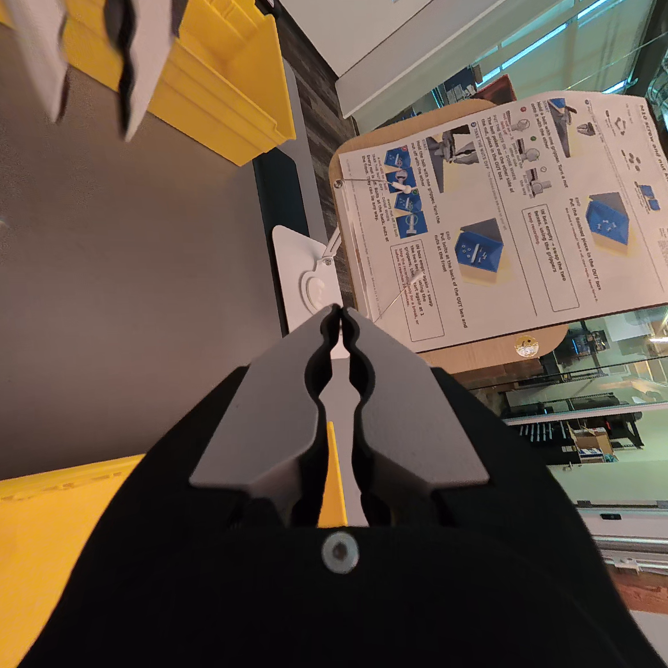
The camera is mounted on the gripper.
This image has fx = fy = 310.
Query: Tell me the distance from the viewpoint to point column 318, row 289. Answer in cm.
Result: It's roughly 54.6 cm from the lens.
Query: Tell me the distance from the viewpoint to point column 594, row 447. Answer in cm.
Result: It's roughly 429.6 cm from the lens.
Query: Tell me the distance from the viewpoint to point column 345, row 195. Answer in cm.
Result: It's roughly 40.7 cm from the lens.
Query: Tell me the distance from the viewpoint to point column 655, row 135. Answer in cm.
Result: It's roughly 40.1 cm from the lens.
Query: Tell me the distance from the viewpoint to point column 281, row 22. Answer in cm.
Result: It's roughly 247.5 cm from the lens.
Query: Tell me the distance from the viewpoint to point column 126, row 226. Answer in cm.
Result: It's roughly 31.9 cm from the lens.
